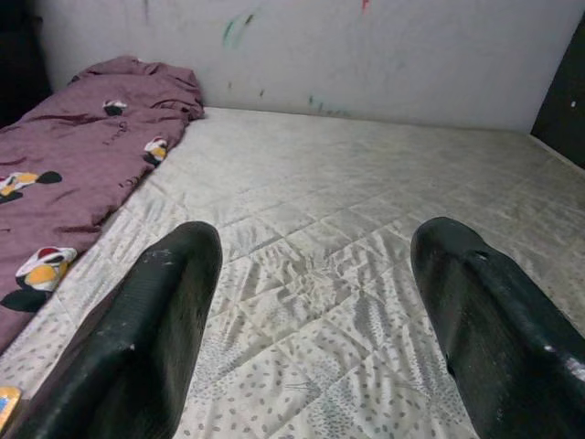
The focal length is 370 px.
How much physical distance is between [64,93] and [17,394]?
3.326 ft

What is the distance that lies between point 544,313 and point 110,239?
0.740 metres

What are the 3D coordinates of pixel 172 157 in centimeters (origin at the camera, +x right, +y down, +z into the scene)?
(-33.0, -16.7, 99.3)

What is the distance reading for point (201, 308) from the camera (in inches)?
3.55

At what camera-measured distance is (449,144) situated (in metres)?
1.245

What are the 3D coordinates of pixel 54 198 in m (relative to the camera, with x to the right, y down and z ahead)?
(-0.491, -0.046, 0.754)

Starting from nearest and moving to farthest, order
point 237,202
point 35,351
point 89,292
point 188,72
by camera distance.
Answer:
point 35,351, point 89,292, point 237,202, point 188,72

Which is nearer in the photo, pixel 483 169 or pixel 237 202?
pixel 237 202

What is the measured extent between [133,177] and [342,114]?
0.827 metres

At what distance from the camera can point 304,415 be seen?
0.444 m

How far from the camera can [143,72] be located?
4.114ft

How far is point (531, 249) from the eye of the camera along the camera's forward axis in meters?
0.772

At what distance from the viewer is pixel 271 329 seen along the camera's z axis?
0.546 m

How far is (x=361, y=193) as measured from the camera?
910 millimetres

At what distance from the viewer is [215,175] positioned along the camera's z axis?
92.8 cm

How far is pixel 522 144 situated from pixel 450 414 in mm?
1129

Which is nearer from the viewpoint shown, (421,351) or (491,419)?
(491,419)

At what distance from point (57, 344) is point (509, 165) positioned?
120.2cm

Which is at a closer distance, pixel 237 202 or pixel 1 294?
pixel 1 294

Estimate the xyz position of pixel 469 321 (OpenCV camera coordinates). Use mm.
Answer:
(35, 20, 74)

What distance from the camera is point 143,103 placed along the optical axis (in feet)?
3.789

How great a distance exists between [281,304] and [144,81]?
97.7 centimetres

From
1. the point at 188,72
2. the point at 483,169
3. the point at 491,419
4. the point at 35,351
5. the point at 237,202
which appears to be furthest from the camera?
the point at 188,72
